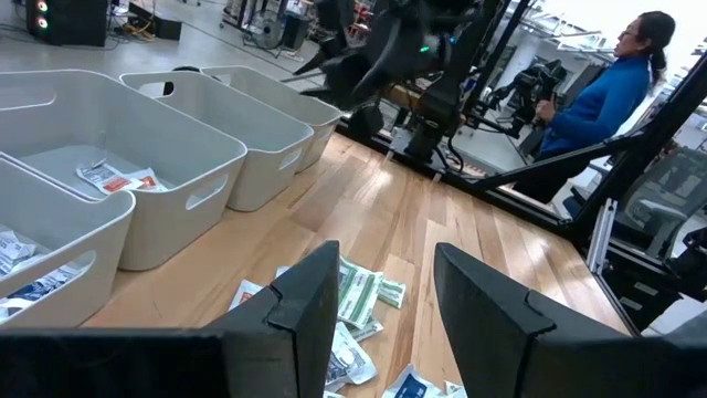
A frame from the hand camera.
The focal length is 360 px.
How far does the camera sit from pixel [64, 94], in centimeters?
34.4 cm

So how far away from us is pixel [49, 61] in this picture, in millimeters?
2331 mm

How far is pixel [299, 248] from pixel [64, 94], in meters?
0.274 m

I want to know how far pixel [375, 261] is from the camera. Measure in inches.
16.5 in

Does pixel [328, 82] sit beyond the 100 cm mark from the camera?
No

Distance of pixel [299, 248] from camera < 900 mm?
Yes

